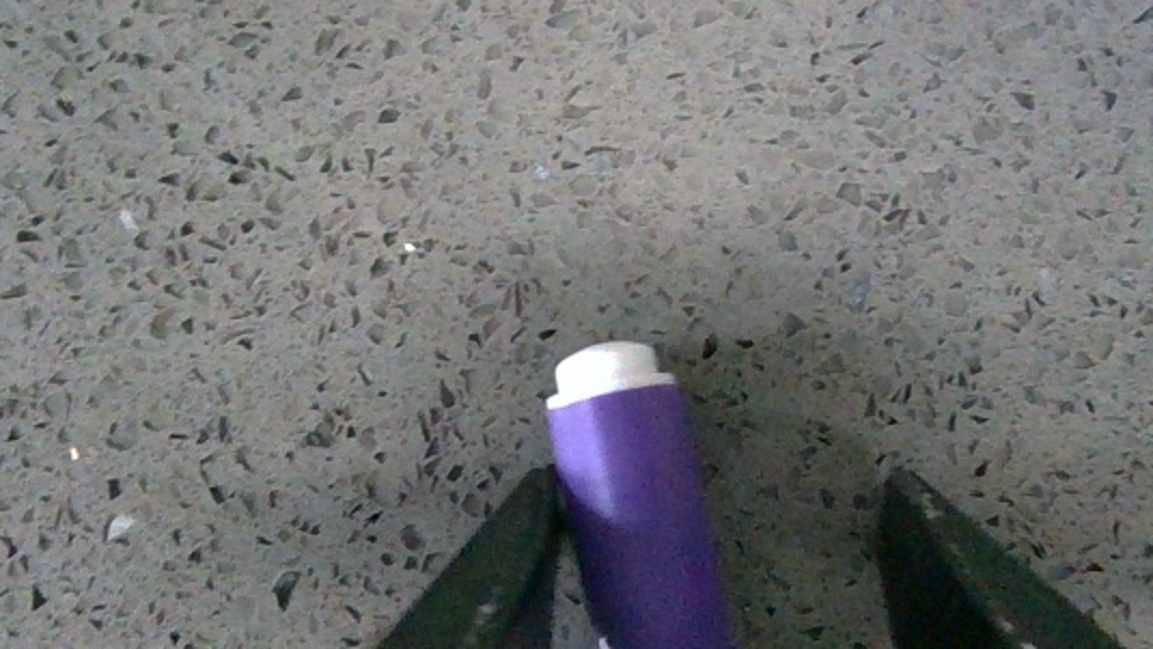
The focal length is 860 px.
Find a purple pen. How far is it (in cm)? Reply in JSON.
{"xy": [619, 415], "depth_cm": 9.1}
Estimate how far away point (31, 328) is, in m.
0.112
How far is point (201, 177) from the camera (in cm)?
11.5
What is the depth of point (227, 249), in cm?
11.3
